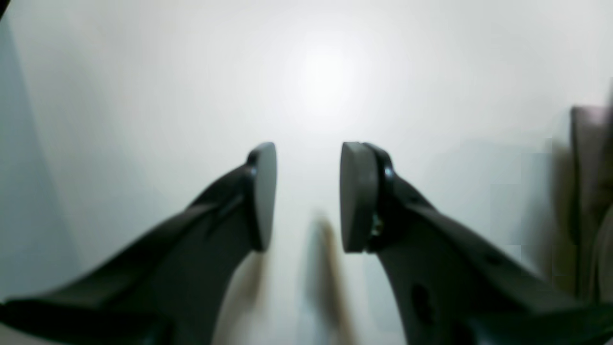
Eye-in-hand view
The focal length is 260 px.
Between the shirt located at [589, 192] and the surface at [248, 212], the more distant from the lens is the shirt located at [589, 192].
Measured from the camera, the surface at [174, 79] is 173 millimeters away.
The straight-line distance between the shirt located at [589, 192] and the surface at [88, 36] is 346 millimeters.
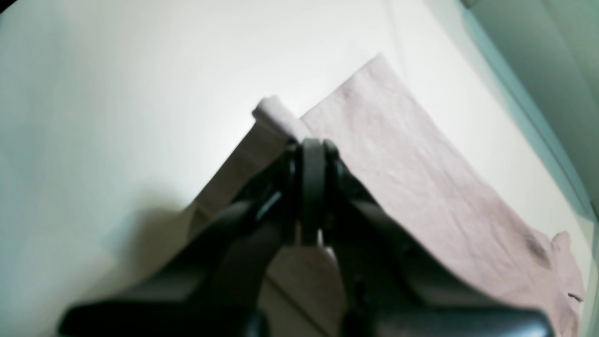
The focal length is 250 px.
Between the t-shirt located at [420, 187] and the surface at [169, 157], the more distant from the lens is the t-shirt located at [420, 187].
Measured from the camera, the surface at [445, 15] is 470 millimeters away.
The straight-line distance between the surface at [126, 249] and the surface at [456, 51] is 543 millimeters.
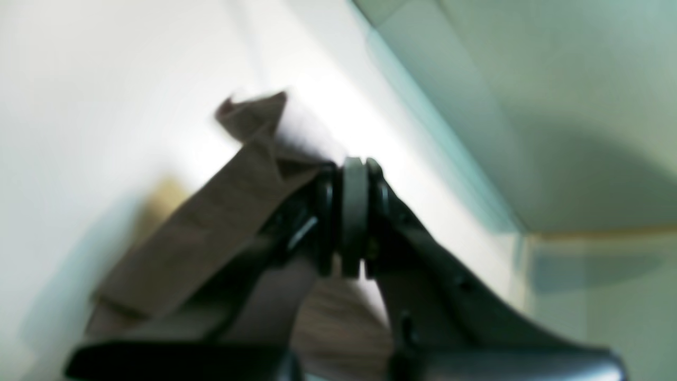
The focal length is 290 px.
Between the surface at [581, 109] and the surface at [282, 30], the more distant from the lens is the surface at [581, 109].
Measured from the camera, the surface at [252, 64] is 355 millimeters away.
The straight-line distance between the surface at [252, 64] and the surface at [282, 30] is 84 millimeters.
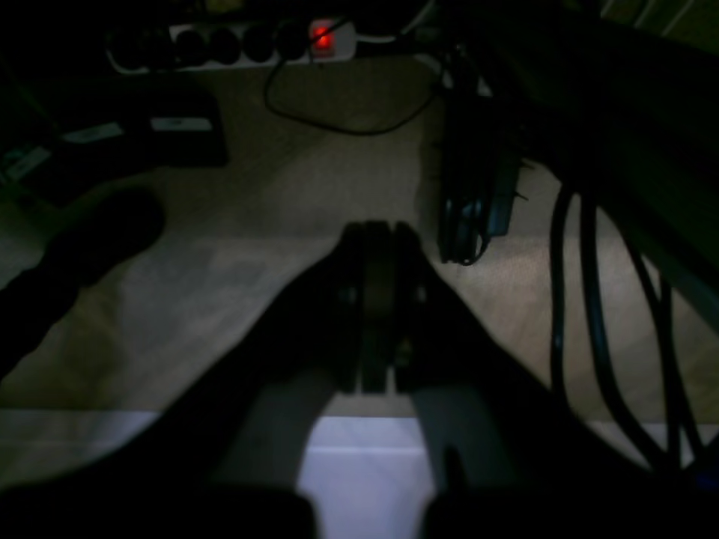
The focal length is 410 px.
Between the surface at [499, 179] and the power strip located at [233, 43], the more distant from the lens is the surface at [499, 179].
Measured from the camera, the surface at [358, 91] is 559 millimeters away.
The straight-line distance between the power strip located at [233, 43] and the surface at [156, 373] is 795 millimeters.
